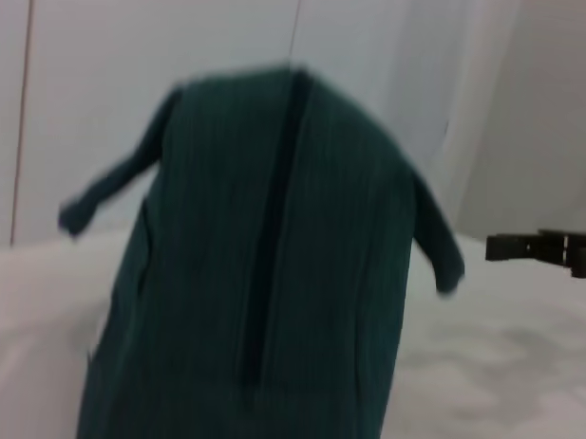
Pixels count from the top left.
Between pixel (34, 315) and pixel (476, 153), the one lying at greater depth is pixel (476, 153).
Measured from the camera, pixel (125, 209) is 59.7 cm away.
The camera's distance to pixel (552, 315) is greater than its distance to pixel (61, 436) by 33.8 cm.
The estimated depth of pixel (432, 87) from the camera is 114.2 cm.
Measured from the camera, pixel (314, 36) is 76.3 cm away.
